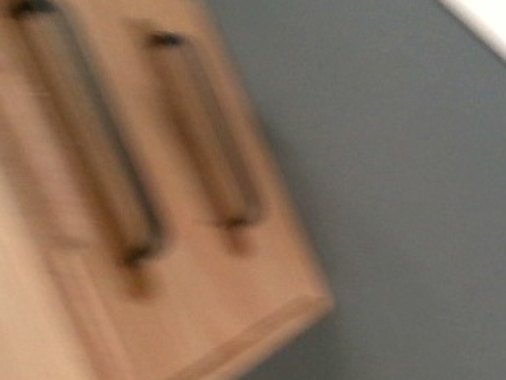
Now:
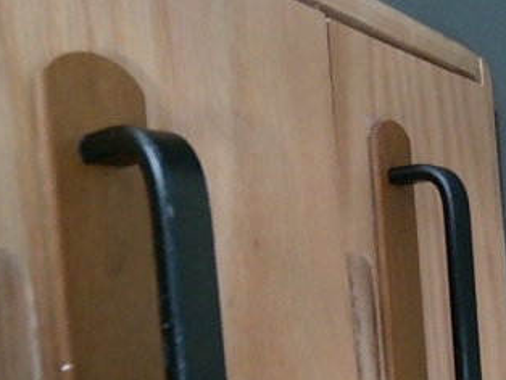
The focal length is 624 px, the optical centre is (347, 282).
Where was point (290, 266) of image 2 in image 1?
[115, 82]
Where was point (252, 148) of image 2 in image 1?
[79, 26]
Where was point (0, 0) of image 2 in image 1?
out of view
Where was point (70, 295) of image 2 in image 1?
[30, 70]
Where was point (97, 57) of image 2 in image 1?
out of view
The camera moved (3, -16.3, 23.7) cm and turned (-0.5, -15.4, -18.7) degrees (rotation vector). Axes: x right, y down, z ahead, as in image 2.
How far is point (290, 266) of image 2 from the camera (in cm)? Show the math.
Match in image 1: (115, 82)
Lens distortion: small
Corrected for the turn = (115, 82) rotated by (0.5, 15.4, 18.7) degrees = (362, 51)
Shift in y = 51 - 266 = -215 px
Pixels from centre = 51 - 282 = -231 px
Depth = (focal length × move down - pixels from centre × move ahead) / shift = (624 × (-16.3) - (-231) × 23.7) / (-215) = (-10171.2 - (-5474.7)) / (-215) = -4696.5 / (-215) = 21.8 cm
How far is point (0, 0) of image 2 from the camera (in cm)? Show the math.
Match in image 1: out of view, so can't triangulate
Estimated depth ≈ 13.5 cm
